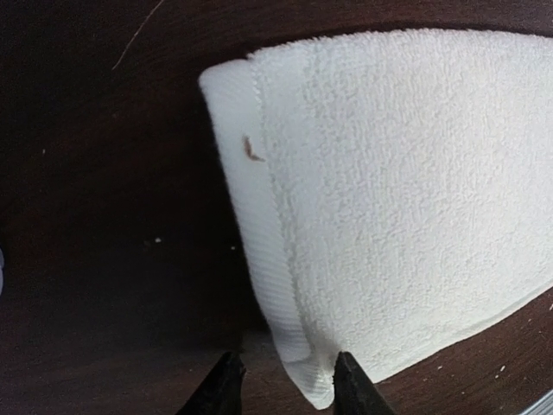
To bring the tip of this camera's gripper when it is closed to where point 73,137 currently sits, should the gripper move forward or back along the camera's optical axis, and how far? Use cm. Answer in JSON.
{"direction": "back", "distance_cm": 1.8}

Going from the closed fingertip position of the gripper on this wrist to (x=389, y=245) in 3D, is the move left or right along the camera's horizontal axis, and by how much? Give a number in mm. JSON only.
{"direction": "right", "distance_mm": 34}

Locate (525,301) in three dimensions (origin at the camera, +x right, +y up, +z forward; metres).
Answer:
(0.131, -0.046, 0.115)

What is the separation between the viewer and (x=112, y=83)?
7.2cm

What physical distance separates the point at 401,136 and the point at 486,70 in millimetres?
47

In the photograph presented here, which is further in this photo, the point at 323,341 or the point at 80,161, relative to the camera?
the point at 323,341

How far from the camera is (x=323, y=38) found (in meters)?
0.074

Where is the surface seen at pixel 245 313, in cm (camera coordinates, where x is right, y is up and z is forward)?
(-1.3, -3.4, 9.9)

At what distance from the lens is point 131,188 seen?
0.082 m

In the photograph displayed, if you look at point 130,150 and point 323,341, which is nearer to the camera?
point 130,150

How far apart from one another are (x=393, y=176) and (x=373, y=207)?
1.1 centimetres

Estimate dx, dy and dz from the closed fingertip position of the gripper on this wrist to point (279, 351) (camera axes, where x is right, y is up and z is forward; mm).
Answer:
(-3, 1, 10)

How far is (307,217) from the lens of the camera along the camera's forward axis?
0.281 feet

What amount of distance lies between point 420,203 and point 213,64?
0.253ft

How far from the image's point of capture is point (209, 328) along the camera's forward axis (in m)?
0.100

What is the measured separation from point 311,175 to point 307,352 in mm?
65

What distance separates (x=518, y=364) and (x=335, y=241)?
17.9 cm

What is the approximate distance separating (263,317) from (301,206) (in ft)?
0.145

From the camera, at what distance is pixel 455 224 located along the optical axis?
0.093 m

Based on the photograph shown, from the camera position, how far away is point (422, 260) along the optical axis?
0.311 ft

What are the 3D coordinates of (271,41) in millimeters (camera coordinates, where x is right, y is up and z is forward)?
(-3, 50, 73)

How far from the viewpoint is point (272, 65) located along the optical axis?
75 millimetres

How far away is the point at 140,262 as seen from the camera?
0.293ft

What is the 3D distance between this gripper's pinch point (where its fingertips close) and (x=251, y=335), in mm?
18
